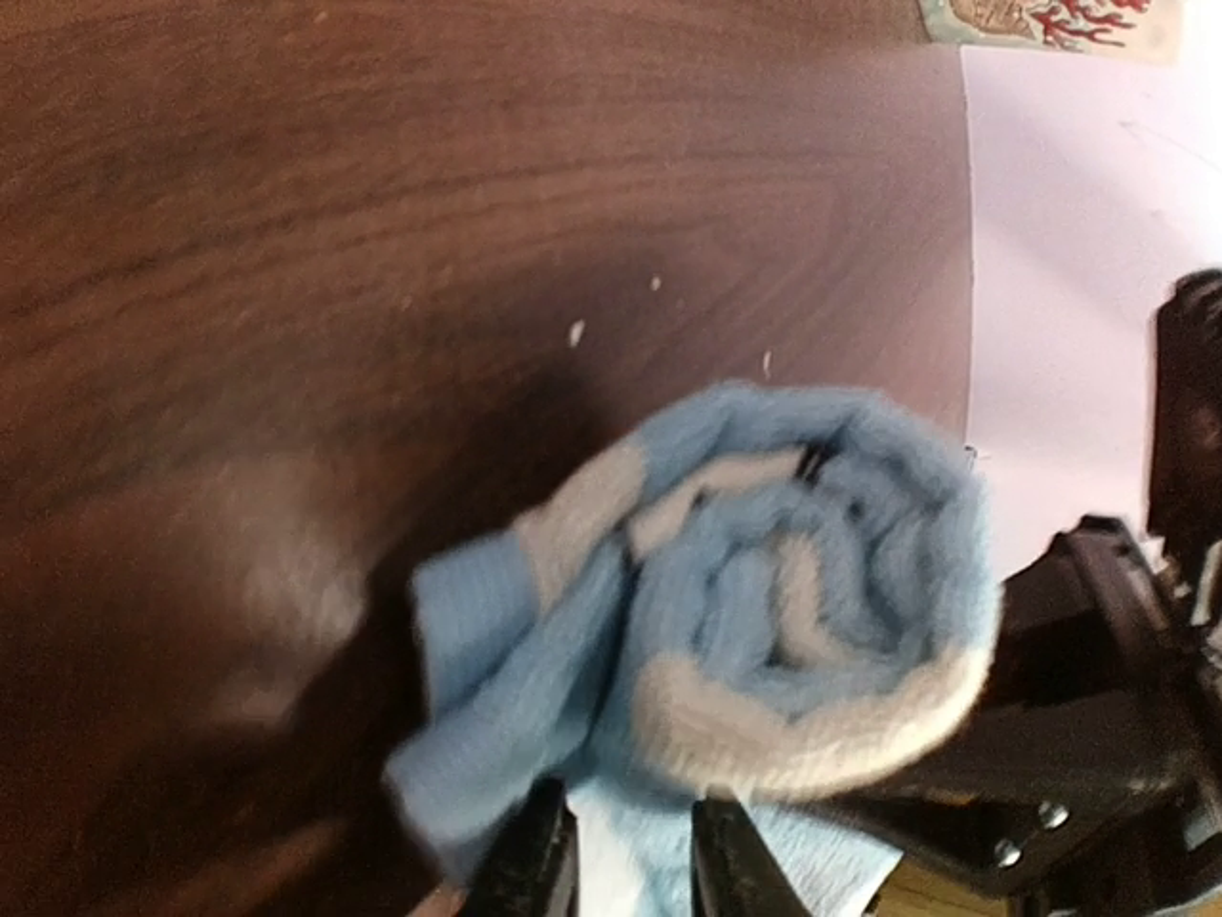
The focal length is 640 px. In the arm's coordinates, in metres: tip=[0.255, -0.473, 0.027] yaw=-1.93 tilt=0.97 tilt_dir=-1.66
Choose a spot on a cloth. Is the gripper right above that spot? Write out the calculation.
Cloth: at (701, 621)
Where the gripper would land: (549, 769)
Offset right in the picture ~ -0.002 m
Offset up in the picture ~ 0.038 m
Picture right, in the arm's axes = (cos(yaw), sin(yaw)) = (cos(-1.93), sin(-1.93)) = (-0.352, -0.936)
Picture up, in the arm's axes = (-sin(yaw), cos(yaw)) = (0.936, -0.352)
Move = offset right * picture right + offset up * picture up = -0.002 * (-0.352, -0.936) + 0.038 * (0.936, -0.352) = (0.036, -0.012) m
Target = tip + move = (0.255, -0.473) + (0.036, -0.012) = (0.291, -0.485) m
Distance to move = sqrt(0.036**2 + (-0.012)**2) = 0.038 m
Lined up (within 0.02 m)? 0.038 >= 0.02, so no
